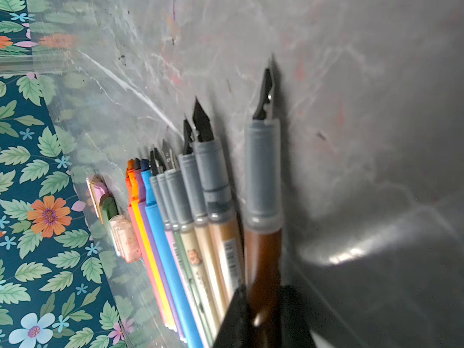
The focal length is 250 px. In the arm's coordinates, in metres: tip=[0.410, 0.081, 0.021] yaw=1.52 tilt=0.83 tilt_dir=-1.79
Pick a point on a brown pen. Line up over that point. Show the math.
Brown pen: pixel (262, 250)
Where the gripper would land: (277, 285)
Offset right in the picture ~ 0.006 m (measured parallel to the ground, though from here the point appears left of the landing spot)
Offset up in the picture ~ 0.026 m
Picture right, in the arm's axes = (cos(yaw), sin(yaw)) = (cos(1.52), sin(1.52)) = (0.051, 0.999)
Picture up, in the arm's axes = (-sin(yaw), cos(yaw)) = (-0.999, 0.051)
Move = offset right * picture right + offset up * picture up = 0.006 * (0.051, 0.999) + 0.026 * (-0.999, 0.051) = (-0.026, 0.007) m
Target = tip + move = (0.410, 0.081) + (-0.026, 0.007) = (0.384, 0.088) m
Distance to move = sqrt((-0.026)**2 + 0.007**2) = 0.027 m
Lined up already (within 0.02 m)? 0.027 >= 0.02, so no
